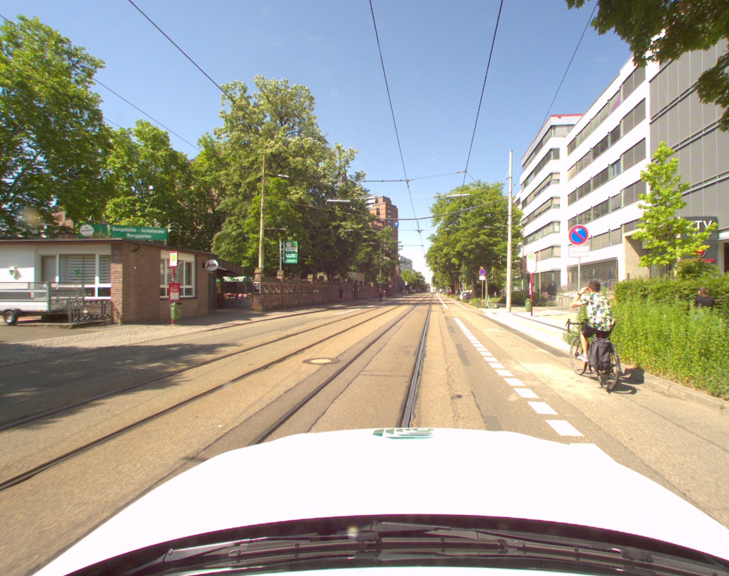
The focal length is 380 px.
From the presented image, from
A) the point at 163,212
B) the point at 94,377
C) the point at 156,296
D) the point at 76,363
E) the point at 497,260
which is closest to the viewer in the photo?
the point at 94,377

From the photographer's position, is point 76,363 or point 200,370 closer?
point 200,370

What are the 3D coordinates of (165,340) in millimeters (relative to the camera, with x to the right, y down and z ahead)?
(-5870, 1543, 11863)

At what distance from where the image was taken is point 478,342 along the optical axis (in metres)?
10.5

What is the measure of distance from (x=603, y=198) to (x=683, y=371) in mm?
36039

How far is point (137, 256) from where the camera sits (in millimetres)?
16862

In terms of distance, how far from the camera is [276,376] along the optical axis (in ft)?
21.5

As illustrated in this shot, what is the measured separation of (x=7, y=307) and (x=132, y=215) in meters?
34.2

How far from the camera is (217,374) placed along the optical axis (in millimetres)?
6938

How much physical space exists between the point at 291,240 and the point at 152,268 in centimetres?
1349

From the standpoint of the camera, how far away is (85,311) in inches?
600

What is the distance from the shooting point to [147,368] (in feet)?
25.1

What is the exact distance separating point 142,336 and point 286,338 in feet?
16.8

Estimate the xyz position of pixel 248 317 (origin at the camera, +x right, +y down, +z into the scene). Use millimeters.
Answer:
(-5902, 1500, 20239)

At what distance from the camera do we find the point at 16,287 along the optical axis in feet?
50.0

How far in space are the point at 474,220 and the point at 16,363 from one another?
30.8 meters

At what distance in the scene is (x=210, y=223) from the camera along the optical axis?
164 ft

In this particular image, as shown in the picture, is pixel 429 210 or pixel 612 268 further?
pixel 429 210

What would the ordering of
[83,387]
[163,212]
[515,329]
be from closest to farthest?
1. [83,387]
2. [515,329]
3. [163,212]

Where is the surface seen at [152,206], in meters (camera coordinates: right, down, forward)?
(-23.90, -9.22, 45.41)

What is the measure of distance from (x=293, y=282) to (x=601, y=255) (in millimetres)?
29790

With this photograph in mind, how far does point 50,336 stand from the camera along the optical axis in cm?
1243
